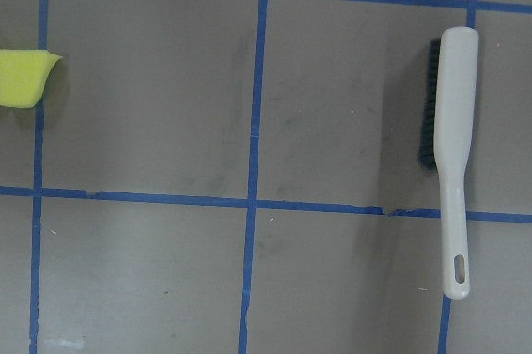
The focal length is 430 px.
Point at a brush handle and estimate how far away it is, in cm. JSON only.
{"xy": [456, 74], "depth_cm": 44.7}
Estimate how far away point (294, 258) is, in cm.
50.7
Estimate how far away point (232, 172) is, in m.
0.497
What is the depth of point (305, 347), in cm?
51.5
